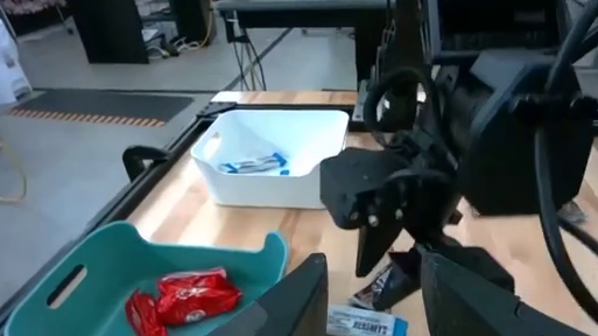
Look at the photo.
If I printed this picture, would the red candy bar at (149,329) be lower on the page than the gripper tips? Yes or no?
yes
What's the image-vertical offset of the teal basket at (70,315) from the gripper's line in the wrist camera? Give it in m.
down: 0.155 m
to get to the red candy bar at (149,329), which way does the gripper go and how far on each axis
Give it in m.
left: 0.186 m, then down: 0.170 m, then forward: 0.186 m
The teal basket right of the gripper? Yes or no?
no
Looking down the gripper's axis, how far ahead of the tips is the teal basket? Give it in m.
approx. 0.185 m
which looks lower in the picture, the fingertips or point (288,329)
point (288,329)
